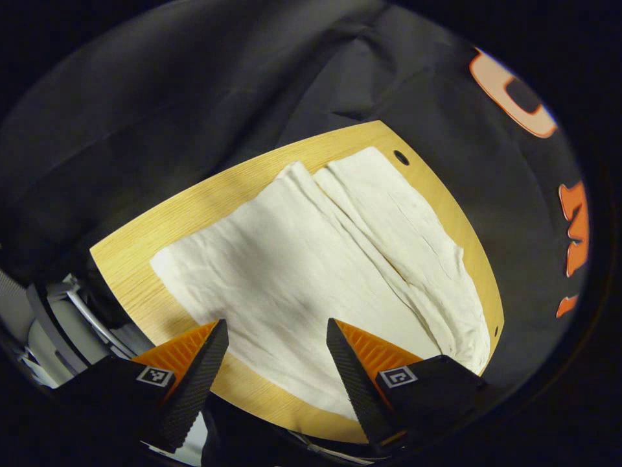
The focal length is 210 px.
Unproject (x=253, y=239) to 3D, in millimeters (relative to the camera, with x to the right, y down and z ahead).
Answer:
(-64, 8, 225)

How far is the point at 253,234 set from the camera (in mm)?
227

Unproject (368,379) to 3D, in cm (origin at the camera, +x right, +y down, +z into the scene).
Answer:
(3.0, 7.4, 7.0)

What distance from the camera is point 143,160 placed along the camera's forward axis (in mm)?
419

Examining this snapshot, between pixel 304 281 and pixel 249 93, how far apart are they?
55.3 cm

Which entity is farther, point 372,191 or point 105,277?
point 372,191

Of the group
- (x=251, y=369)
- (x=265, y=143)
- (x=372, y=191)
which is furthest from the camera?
(x=265, y=143)

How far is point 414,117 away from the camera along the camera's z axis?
1.643 feet

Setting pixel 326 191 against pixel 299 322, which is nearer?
pixel 299 322

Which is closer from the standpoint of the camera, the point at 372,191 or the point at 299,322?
the point at 299,322

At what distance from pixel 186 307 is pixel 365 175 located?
14.32 inches

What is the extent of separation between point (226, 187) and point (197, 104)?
389 mm

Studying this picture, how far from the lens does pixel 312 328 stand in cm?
21.0

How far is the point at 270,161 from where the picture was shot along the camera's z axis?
28.6cm

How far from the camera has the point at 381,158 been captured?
42.9 cm

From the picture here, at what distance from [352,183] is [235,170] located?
0.623 ft

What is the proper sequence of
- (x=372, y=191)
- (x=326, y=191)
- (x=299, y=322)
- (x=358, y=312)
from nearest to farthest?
(x=299, y=322)
(x=358, y=312)
(x=326, y=191)
(x=372, y=191)

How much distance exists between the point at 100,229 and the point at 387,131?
1073mm

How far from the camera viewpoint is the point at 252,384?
15.5cm

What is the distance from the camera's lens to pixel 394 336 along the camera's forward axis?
0.831ft

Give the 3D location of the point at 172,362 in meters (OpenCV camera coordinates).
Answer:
(-0.066, 0.075, 0.067)

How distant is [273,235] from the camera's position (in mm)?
237

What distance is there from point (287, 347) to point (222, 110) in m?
0.627
